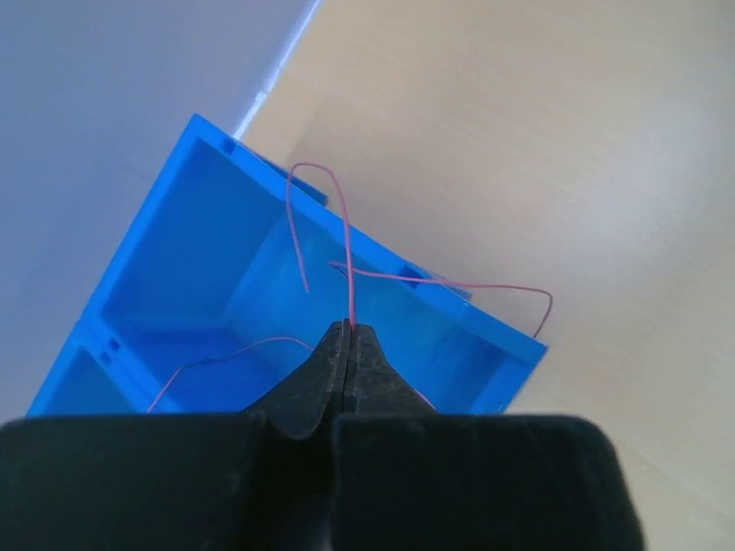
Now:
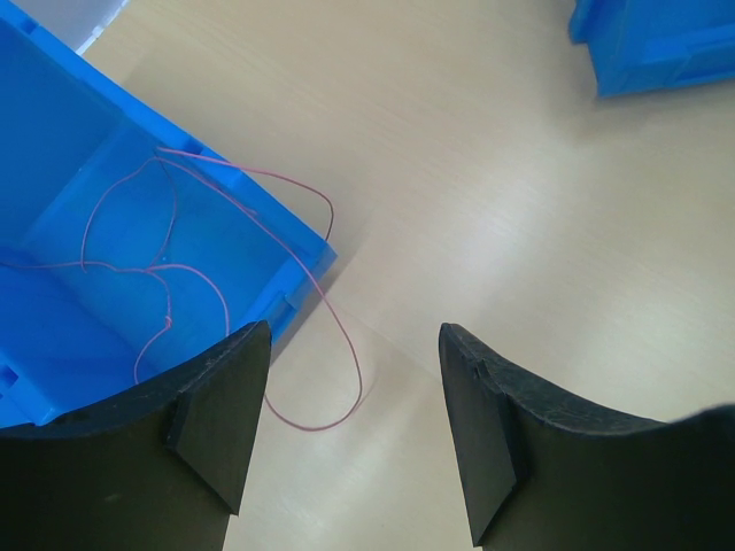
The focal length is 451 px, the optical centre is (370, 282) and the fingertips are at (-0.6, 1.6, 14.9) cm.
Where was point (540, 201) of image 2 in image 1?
out of view
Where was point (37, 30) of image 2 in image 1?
[236, 150]
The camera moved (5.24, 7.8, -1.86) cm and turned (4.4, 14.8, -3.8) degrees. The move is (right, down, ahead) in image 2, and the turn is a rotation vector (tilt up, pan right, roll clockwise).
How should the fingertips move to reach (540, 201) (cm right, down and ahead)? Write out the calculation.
In image 1: out of view, so can't triangulate
Depth by eye ≈ 30.5 cm
Right of the camera = (x - centre x) * depth / focal length = (540 - 370) * 30.5 / 451 = 11.5 cm
Down from the camera = (y - centre y) * depth / focal length = (201 - 282) * 30.5 / 451 = -5.5 cm
From the fingertips = (right, down, depth) - fingertips = (11.5, -5.5, 30.5) - (-0.6, 1.6, 14.9) = (12.1, -7.1, 15.6) cm
Between the fingers? no
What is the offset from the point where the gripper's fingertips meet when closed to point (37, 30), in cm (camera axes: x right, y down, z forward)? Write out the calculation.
In image 1: (236, 150)
Lens distortion: small
Corrected for the turn = (236, 150) rotated by (-4.4, -14.8, 3.8) degrees = (109, 160)
Shift in y = 160 - 30 = 130 px
Pixels from centre = 160 - 282 = -122 px
Depth = (focal length * move down - pixels from centre * move ahead) / shift = (451 * 7.8 - (-122) * (-1.86)) / 130 = (3517.8 - 226.92) / 130 = 3290.88 / 130 = 25.3 cm
Right of the camera ≈ -18.9 cm
Down from the camera ≈ -14.3 cm
From the fingertips = (right, down, depth) - fingertips = (-18.9, -14.3, 25.3) - (-0.6, 1.6, 14.9) = (-18.3, -15.9, 10.4) cm
Between the fingers? no
